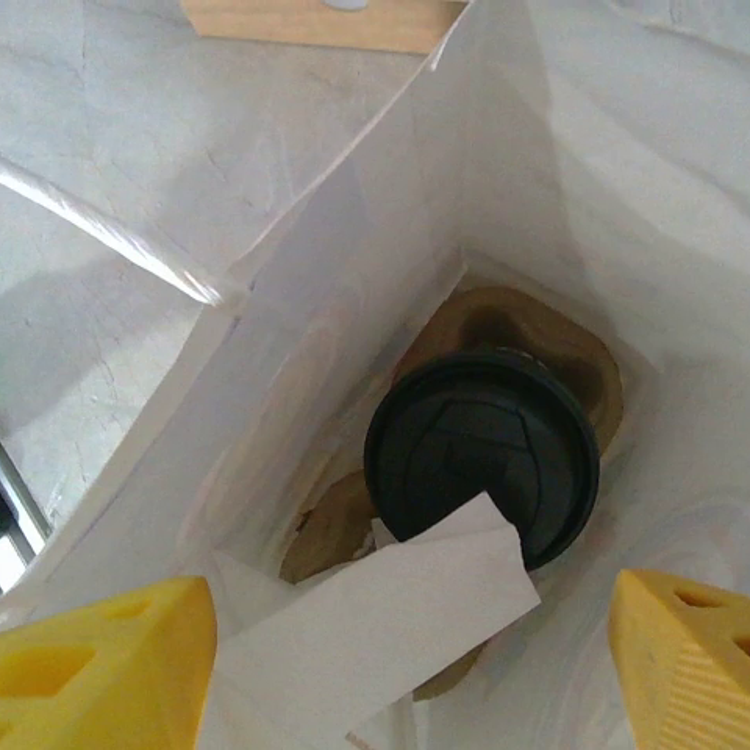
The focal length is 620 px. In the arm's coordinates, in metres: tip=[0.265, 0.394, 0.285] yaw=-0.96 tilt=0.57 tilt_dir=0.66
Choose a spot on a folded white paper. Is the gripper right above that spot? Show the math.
Folded white paper: pixel (377, 625)
Where the gripper would land: (420, 510)
Gap right in the picture ~ -0.013 m
Gap up in the picture ~ -0.031 m
Picture right, in the arm's axes = (cos(yaw), sin(yaw)) = (cos(-0.96), sin(-0.96)) = (0.574, -0.819)
Picture up, in the arm's axes = (-sin(yaw), cos(yaw)) = (0.819, 0.574)
Move = gap right * picture right + gap up * picture up = -0.013 * (0.574, -0.819) + (-0.031) * (0.819, 0.574) = (-0.033, -0.007) m
Goal = tip + move = (0.265, 0.394) + (-0.033, -0.007) = (0.232, 0.387) m
Length of the move = sqrt((-0.033)**2 + (-0.007)**2) = 0.034 m
Lined up (within 0.02 m)? 0.034 >= 0.02, so no
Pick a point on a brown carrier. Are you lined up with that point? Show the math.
Brown carrier: pixel (603, 375)
Where the gripper would land: (420, 510)
Gap right in the picture ~ 0.095 m
Gap up in the picture ~ 0.058 m
Picture right, in the arm's axes = (cos(yaw), sin(yaw)) = (cos(-0.96), sin(-0.96)) = (0.574, -0.819)
Picture up, in the arm's axes = (-sin(yaw), cos(yaw)) = (0.819, 0.574)
Move = gap right * picture right + gap up * picture up = 0.095 * (0.574, -0.819) + 0.058 * (0.819, 0.574) = (0.102, -0.045) m
Goal = tip + move = (0.265, 0.394) + (0.102, -0.045) = (0.367, 0.349) m
Length of the move = sqrt(0.102**2 + (-0.045)**2) = 0.111 m
Lined up (within 0.02 m)? 0.111 >= 0.02, so no
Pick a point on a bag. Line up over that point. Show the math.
Bag: pixel (377, 219)
Where the gripper would land: (420, 510)
Gap right in the picture ~ -0.008 m
Gap up in the picture ~ 0.078 m
Picture right, in the arm's axes = (cos(yaw), sin(yaw)) = (cos(-0.96), sin(-0.96)) = (0.574, -0.819)
Picture up, in the arm's axes = (-sin(yaw), cos(yaw)) = (0.819, 0.574)
Move = gap right * picture right + gap up * picture up = -0.008 * (0.574, -0.819) + 0.078 * (0.819, 0.574) = (0.059, 0.051) m
Goal = tip + move = (0.265, 0.394) + (0.059, 0.051) = (0.324, 0.445) m
Length of the move = sqrt(0.059**2 + 0.051**2) = 0.078 m
Lined up to begin with (within 0.02 m)? 0.078 >= 0.02, so no
